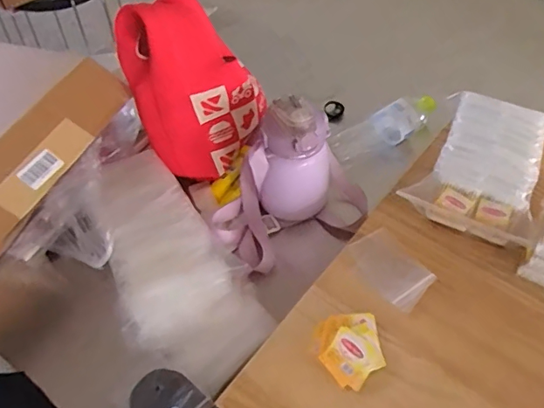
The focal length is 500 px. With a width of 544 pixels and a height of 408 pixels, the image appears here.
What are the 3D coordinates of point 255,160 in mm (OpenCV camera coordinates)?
(-21, -60, 669)

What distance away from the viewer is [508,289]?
1.999ft

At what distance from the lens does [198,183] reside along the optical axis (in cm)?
77.6

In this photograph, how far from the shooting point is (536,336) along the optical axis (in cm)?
57.5

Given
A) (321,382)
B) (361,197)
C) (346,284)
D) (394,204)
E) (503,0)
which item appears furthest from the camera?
(503,0)

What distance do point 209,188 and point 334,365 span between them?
12.96 inches

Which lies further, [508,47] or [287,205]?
[508,47]

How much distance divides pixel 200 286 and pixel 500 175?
407 millimetres

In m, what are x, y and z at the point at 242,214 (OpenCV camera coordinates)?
(-0.043, 0.014, 0.752)

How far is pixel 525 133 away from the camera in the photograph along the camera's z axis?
0.678m

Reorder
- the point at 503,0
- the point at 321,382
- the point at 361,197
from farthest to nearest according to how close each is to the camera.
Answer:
the point at 503,0, the point at 361,197, the point at 321,382

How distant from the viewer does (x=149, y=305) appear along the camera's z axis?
2.031 ft

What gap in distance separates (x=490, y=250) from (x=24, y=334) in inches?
24.74

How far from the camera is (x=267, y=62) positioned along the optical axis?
1119 mm

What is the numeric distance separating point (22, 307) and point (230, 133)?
370mm

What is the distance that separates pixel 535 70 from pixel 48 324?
1983 mm

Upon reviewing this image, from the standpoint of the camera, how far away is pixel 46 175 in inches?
25.16

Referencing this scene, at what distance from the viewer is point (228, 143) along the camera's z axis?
0.752 m

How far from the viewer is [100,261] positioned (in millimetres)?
632

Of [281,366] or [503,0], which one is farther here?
[503,0]

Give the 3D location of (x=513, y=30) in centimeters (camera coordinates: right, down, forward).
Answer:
(100.0, -72.0, 196.8)

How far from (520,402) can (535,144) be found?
33.5 centimetres

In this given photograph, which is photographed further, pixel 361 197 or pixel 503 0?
pixel 503 0
